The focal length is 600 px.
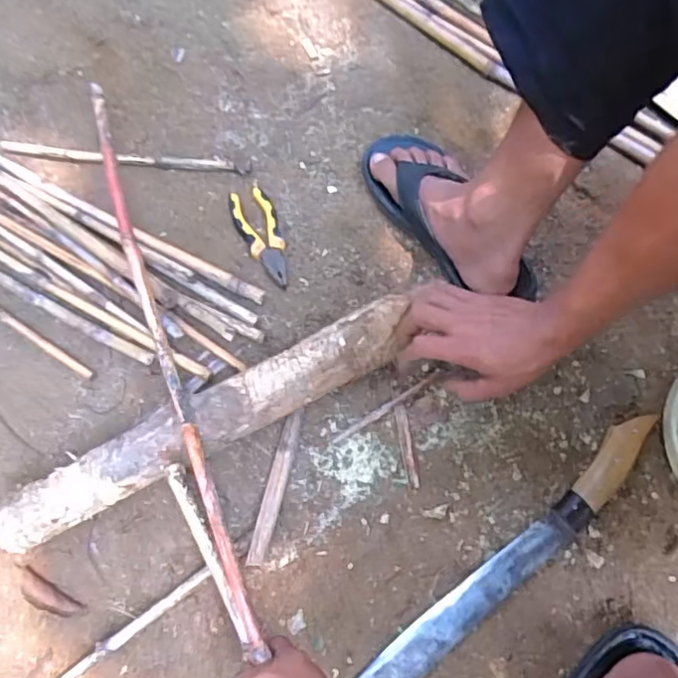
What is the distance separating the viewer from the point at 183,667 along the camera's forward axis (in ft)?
1.951

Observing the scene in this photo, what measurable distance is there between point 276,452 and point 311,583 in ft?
0.459

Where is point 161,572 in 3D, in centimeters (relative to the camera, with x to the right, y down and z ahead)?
(-18.6, 24.4, 62.0)

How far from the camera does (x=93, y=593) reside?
62.2 cm

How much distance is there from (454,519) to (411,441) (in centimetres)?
9.5

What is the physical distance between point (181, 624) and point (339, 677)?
170 mm

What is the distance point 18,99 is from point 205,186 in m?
0.291

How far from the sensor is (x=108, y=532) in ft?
2.092

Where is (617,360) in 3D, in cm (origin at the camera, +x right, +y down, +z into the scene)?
(31.8, 2.5, 68.0)

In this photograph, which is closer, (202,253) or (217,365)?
(217,365)

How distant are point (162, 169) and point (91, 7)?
270 mm

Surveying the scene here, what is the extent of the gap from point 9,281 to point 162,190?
0.220 m

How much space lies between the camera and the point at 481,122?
822mm

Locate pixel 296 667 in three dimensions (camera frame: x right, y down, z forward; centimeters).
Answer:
(-3.3, 25.6, 45.5)

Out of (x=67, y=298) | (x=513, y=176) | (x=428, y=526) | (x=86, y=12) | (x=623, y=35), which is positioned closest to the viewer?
(x=623, y=35)

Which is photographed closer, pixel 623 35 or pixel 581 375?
pixel 623 35

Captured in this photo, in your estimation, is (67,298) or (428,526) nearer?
(428,526)

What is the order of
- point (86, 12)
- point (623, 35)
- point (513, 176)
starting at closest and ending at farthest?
point (623, 35), point (513, 176), point (86, 12)

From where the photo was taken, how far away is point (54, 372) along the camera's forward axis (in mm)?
706

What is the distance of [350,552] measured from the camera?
62.8 centimetres

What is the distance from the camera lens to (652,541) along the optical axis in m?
0.620

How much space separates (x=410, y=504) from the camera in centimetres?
64.0

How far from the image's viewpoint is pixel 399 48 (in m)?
0.860
